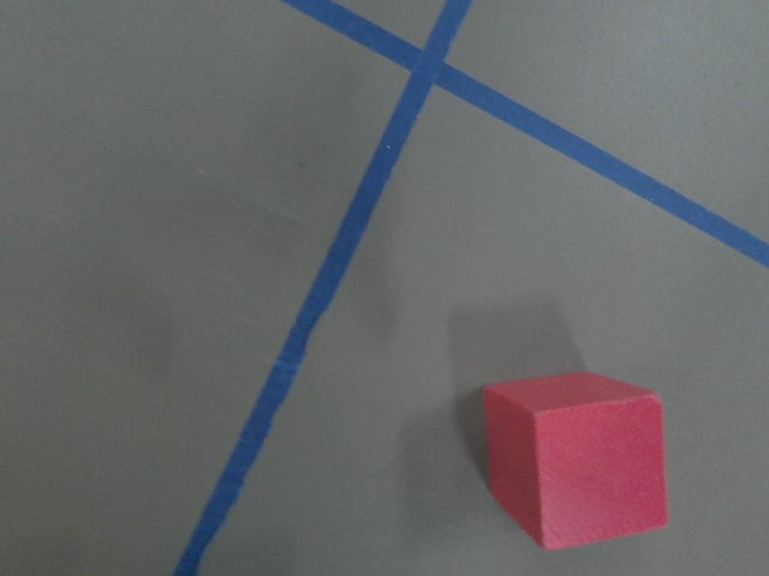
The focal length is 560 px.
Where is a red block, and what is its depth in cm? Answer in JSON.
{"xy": [574, 438], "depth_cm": 19.2}
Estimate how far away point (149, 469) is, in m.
0.214
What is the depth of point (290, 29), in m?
0.218
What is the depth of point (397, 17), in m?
0.225
